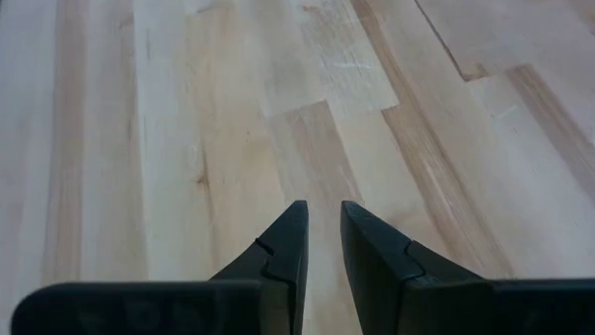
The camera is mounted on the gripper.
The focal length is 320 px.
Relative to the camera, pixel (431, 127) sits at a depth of 19.5 centimeters.
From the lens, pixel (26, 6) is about 31.0 centimeters away.
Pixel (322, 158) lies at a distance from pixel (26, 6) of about 33.7 centimeters.
